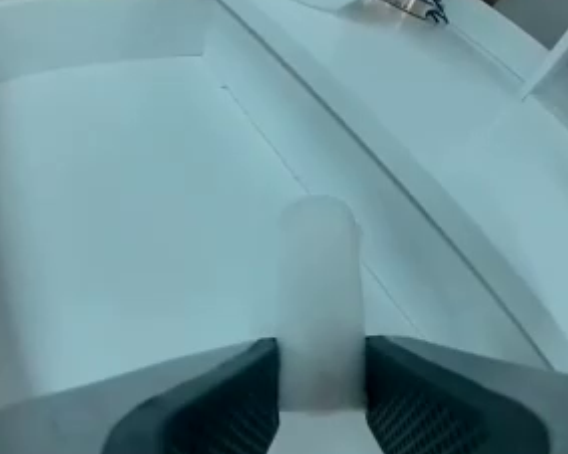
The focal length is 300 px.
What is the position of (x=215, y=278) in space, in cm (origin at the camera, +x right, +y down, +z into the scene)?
(-4.6, 3.5, 20.6)

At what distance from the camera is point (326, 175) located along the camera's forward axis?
0.815ft

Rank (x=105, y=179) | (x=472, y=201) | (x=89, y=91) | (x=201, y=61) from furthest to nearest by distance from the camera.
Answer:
1. (x=201, y=61)
2. (x=89, y=91)
3. (x=105, y=179)
4. (x=472, y=201)

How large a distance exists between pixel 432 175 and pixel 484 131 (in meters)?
0.107

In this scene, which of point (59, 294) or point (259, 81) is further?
point (259, 81)

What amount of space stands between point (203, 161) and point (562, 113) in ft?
1.802

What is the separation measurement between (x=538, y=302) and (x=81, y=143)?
321 millimetres

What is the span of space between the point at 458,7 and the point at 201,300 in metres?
0.744

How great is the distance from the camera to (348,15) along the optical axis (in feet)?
0.792

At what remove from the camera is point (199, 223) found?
0.225 m

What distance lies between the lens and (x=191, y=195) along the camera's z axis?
23.6 centimetres

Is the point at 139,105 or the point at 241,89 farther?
the point at 241,89

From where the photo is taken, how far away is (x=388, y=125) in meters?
0.139

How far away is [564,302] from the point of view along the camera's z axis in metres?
0.108

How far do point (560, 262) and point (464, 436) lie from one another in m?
0.134

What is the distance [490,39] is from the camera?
0.476 metres

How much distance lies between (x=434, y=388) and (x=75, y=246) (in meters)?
0.212

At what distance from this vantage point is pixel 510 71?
0.452 meters

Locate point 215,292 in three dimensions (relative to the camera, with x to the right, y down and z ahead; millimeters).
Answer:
(-45, 43, 200)

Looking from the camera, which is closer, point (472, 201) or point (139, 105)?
point (472, 201)

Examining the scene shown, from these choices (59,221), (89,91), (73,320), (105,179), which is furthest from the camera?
(89,91)

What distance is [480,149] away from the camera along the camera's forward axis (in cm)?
16.3

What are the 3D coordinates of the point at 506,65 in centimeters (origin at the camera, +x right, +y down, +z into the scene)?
(45.4, -32.6, 47.1)
